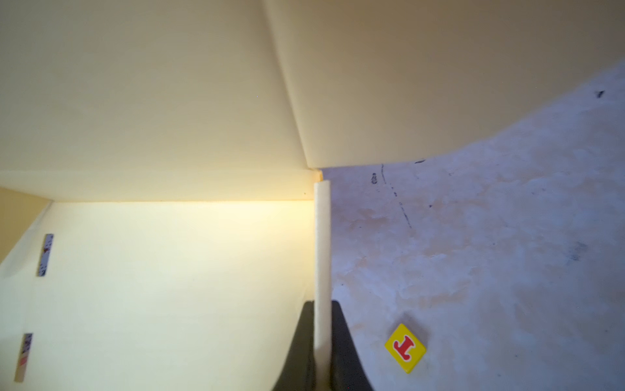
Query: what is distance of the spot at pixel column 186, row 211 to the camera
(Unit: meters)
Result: 0.136m
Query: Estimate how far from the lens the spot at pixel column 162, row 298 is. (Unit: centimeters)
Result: 11.4cm
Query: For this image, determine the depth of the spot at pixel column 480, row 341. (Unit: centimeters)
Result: 21.3cm
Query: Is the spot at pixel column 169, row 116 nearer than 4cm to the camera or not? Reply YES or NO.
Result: NO
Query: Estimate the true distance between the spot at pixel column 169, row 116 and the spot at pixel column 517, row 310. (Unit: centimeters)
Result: 31.1cm
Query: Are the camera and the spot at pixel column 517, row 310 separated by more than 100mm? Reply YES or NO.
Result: YES
